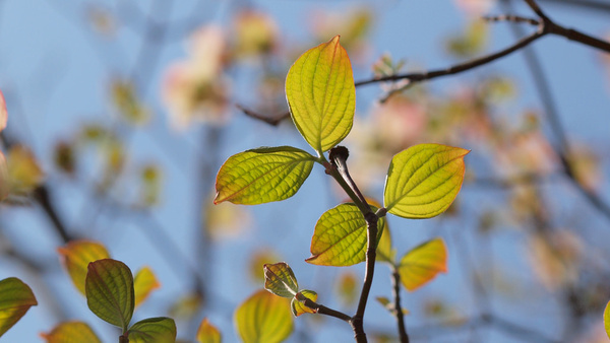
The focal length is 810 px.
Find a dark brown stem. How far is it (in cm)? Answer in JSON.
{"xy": [324, 310], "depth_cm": 31.9}
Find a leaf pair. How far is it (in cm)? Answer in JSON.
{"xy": [288, 287], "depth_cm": 32.9}
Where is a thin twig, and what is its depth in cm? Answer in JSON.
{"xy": [511, 19], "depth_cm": 43.4}
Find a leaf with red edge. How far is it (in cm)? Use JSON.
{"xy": [423, 264], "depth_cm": 40.6}
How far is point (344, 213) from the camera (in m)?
0.325
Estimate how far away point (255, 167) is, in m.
0.324
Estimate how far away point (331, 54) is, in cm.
32.4
